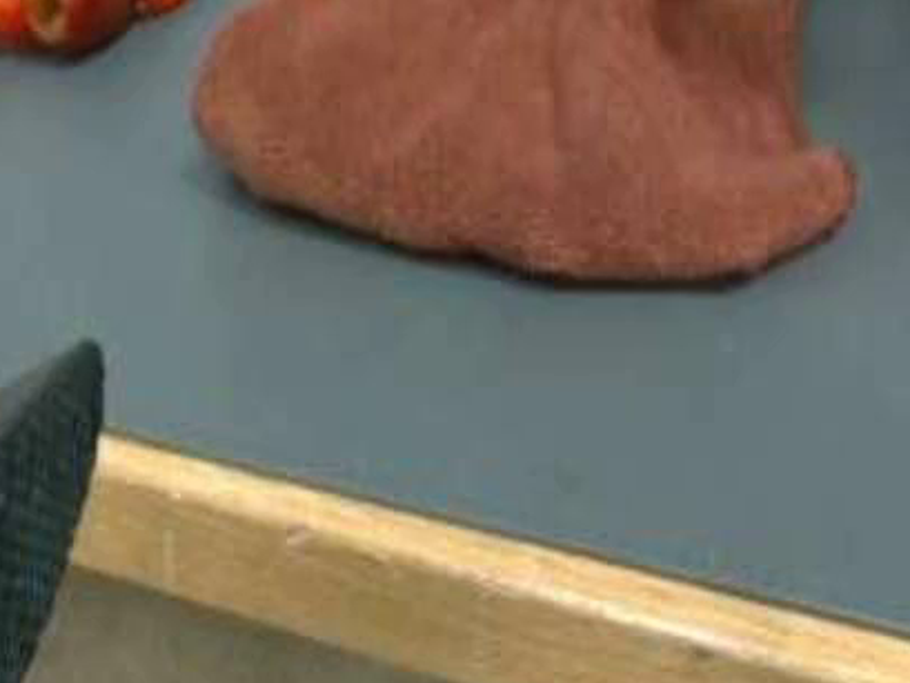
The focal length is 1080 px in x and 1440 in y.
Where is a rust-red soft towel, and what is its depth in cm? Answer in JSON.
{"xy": [532, 74], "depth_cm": 25.8}
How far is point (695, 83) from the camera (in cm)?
28.7
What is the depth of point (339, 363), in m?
0.23
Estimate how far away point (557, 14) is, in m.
0.27
